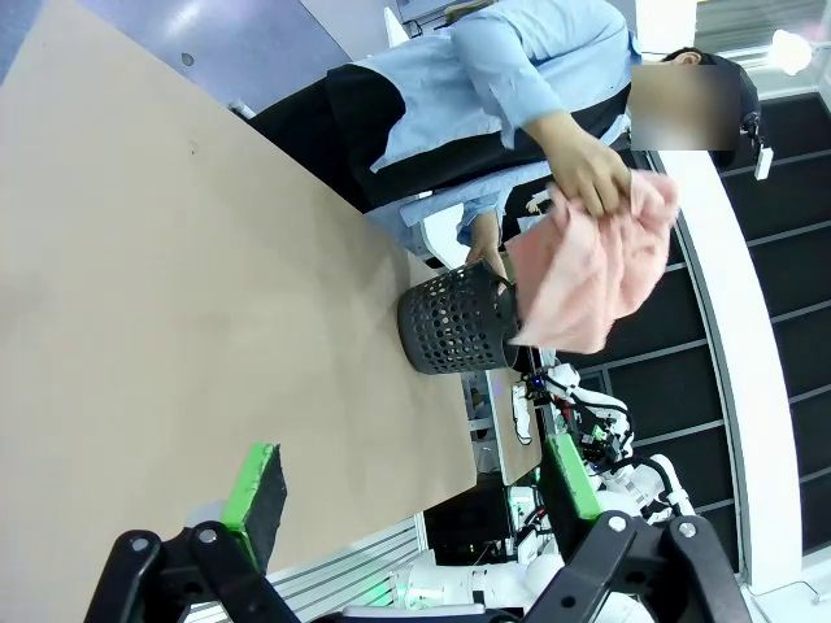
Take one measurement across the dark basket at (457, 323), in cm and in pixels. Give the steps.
True size ≈ 20.2 cm
Opposite edges: (452, 271), (462, 370)
Size in pixels = √((462 − 452)² + (370 − 271)²) = 100 px
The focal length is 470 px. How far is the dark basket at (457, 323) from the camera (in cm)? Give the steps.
Depth = focal length × true size ÷ size in pixels = 470 × 20.2 ÷ 100 = 94.9 cm
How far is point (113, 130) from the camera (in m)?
0.385
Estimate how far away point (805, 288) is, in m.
3.697
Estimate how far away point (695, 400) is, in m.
4.311
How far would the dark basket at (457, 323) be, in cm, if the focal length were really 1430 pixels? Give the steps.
Depth = focal length × true size ÷ size in pixels = 1430 × 20.2 ÷ 100 = 288.9 cm
